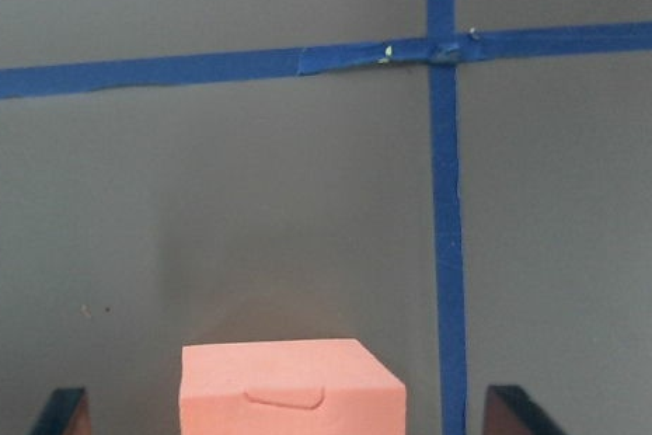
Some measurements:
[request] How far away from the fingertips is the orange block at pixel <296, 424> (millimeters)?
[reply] 10
